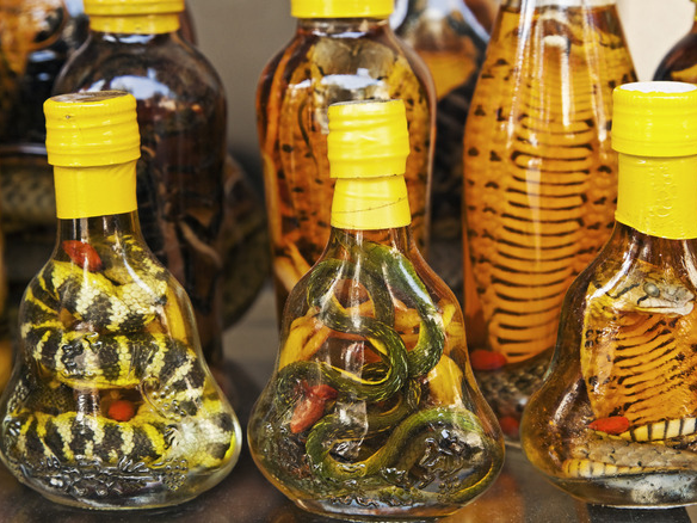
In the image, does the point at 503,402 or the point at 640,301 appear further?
the point at 503,402

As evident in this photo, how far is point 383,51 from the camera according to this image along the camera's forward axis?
0.51m

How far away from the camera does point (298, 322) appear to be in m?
0.45

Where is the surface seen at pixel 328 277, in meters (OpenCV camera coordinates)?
(-0.01, 0.01, 0.44)

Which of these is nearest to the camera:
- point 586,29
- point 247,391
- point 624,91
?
point 624,91

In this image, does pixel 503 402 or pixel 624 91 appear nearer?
pixel 624 91

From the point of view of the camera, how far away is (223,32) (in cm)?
81

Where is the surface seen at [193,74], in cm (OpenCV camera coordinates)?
(-7, -9, 53)

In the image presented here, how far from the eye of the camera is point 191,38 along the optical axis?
693 millimetres

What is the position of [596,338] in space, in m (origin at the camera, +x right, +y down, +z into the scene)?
(0.10, 0.03, 0.44)

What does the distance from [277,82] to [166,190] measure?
7cm

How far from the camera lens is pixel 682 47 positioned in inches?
20.4

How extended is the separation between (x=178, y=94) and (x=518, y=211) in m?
0.17

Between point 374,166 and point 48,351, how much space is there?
16cm

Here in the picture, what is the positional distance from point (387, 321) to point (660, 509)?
0.14m

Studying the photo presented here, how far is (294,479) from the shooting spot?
0.44m

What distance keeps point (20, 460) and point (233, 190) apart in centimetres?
28

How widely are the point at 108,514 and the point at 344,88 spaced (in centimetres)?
21

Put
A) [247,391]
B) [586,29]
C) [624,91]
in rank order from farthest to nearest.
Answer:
[247,391] → [586,29] → [624,91]

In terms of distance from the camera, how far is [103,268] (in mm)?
457

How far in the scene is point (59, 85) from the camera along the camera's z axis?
1.77 feet

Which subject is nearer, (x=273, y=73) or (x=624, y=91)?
(x=624, y=91)

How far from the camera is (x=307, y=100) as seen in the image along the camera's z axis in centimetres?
51
